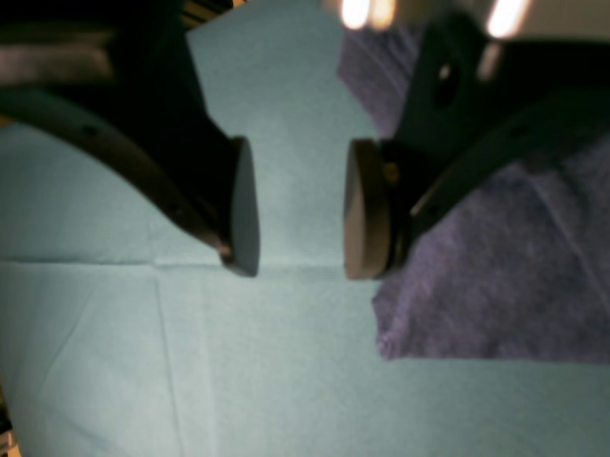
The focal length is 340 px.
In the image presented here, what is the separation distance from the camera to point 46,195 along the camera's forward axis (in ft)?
1.339

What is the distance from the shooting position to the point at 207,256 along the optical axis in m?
0.279

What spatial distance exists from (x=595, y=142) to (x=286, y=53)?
16.6 cm

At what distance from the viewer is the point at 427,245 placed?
16.3 cm

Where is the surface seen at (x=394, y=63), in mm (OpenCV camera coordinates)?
(46, -84, 175)

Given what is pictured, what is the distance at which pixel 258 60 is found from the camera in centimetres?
22.5

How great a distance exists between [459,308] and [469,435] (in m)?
0.080

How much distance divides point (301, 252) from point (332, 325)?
5.3 cm

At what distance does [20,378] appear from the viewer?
558 mm

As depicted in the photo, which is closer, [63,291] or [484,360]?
[484,360]

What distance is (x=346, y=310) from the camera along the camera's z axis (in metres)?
0.218

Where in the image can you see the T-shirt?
(532, 254)

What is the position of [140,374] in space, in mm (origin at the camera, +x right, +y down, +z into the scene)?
(-172, 153, 357)

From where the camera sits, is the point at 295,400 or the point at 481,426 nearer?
the point at 481,426

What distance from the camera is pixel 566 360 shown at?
15.8 cm

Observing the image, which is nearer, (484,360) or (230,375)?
(484,360)

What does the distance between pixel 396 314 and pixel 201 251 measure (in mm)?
172

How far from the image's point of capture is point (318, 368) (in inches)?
9.31
